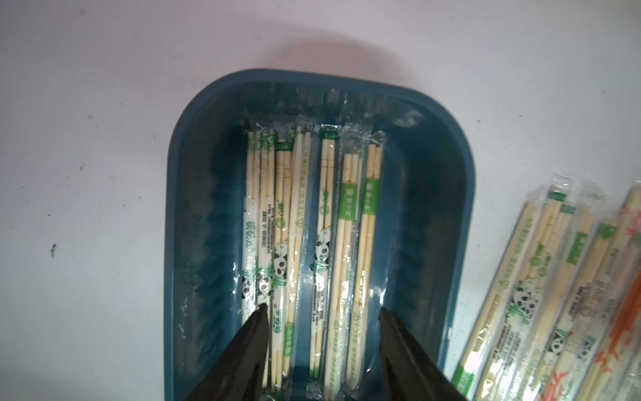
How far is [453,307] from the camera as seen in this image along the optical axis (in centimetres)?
13.5

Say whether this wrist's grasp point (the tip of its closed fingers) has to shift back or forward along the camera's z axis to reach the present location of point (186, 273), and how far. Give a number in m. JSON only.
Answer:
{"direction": "forward", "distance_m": 0.042}

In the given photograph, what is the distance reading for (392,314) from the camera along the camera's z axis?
0.084 m

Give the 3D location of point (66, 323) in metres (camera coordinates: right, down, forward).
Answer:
(-0.218, 0.101, 0.191)

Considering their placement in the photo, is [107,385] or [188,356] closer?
[188,356]

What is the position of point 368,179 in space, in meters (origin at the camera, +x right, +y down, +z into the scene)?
(0.037, -0.013, 0.176)

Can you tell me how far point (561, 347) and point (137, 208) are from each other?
15.35 inches

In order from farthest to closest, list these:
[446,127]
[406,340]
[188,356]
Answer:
[188,356] > [446,127] > [406,340]

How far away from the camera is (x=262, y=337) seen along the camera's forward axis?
0.084 meters

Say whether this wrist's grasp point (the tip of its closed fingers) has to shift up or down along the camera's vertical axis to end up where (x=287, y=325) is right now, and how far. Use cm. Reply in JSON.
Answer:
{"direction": "down", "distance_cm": 4.9}

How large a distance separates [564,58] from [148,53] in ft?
1.038

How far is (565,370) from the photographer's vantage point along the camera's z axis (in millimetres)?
208

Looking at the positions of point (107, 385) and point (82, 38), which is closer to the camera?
point (82, 38)

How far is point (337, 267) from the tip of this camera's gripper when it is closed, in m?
0.088

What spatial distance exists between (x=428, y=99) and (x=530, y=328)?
226mm

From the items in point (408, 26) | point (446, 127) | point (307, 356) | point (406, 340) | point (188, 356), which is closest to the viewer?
point (406, 340)

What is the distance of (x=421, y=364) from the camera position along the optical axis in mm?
61

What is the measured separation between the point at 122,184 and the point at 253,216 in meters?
0.107

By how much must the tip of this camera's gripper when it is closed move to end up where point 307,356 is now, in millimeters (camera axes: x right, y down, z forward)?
(-12, 80, 101)

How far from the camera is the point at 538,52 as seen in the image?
0.563 ft

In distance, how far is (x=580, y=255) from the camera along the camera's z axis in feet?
0.637

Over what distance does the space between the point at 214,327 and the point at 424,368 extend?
169 mm

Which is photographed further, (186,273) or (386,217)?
(386,217)

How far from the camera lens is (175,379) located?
132mm

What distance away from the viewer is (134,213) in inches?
7.08

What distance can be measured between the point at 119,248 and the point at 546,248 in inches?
14.17

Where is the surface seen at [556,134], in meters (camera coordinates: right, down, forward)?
(0.190, -0.048, 0.180)
